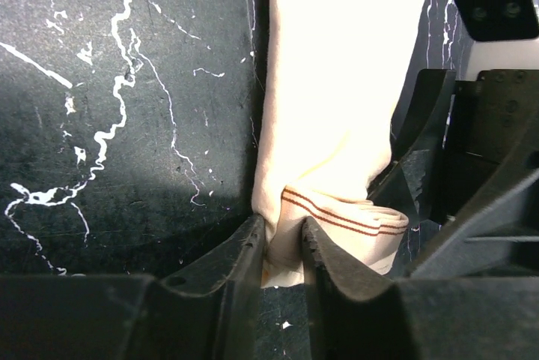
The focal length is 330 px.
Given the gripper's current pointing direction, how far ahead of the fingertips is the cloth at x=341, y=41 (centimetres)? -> 6.7 cm.
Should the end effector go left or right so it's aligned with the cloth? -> Right.
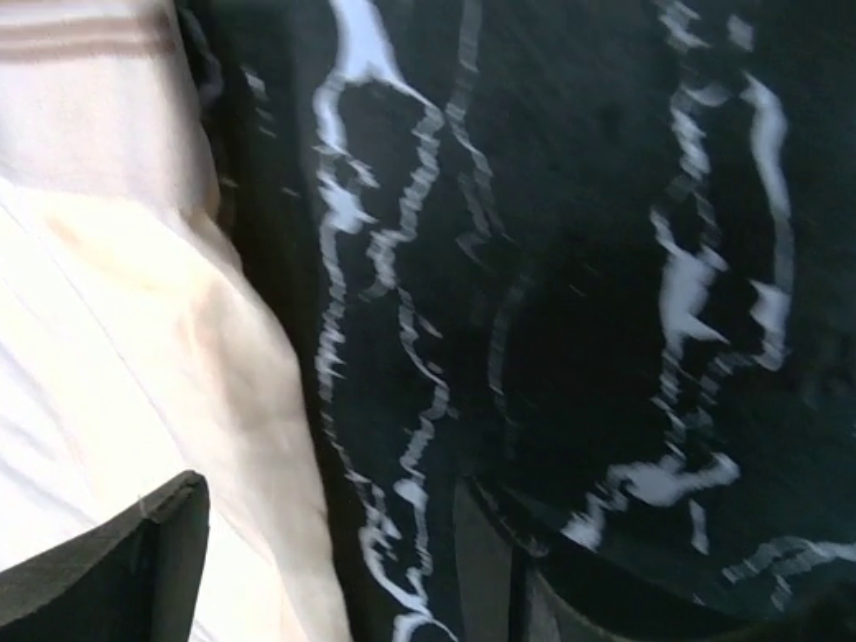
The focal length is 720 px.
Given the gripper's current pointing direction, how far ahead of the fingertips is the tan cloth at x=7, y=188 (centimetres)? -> 6.7 cm.
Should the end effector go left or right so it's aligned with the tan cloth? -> Left.
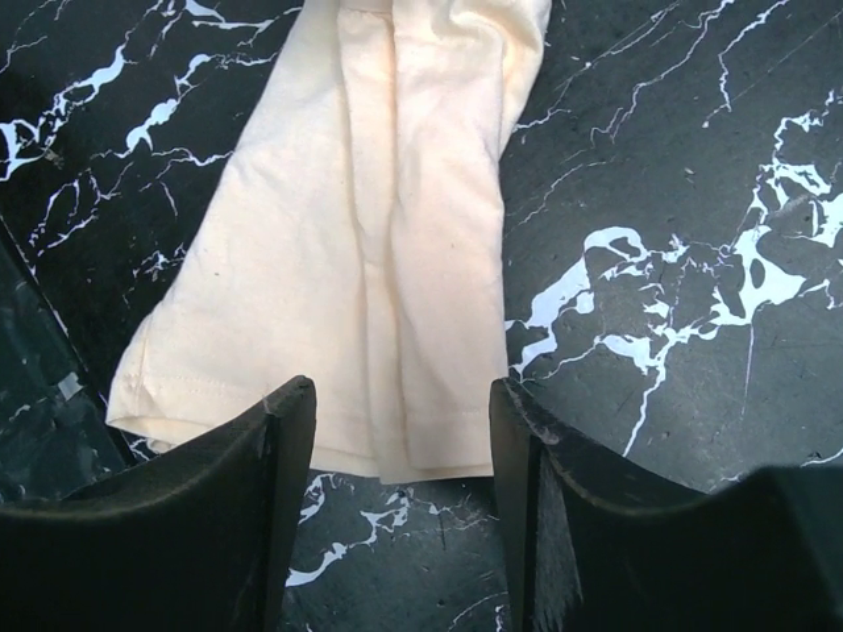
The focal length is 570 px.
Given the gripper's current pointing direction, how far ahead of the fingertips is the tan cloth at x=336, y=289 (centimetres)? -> 6.7 cm.
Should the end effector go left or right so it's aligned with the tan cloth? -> Left.
